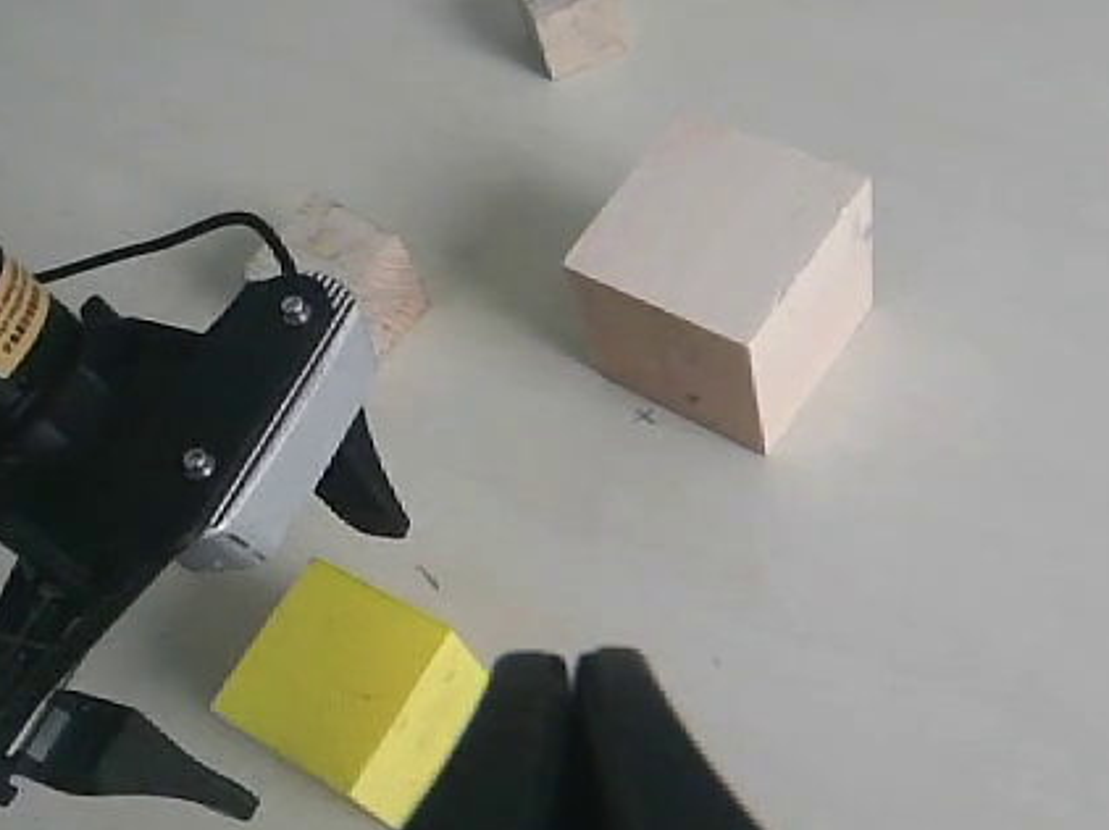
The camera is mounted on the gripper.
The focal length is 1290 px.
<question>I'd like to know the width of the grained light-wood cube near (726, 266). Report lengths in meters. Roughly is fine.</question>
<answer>0.11 meters</answer>
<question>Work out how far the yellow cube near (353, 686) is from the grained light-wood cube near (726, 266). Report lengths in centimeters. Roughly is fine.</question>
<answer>19 centimeters</answer>
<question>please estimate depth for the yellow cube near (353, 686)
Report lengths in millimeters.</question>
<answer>416 millimeters</answer>
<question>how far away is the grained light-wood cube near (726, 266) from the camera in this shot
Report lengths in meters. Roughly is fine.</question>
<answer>0.45 meters</answer>
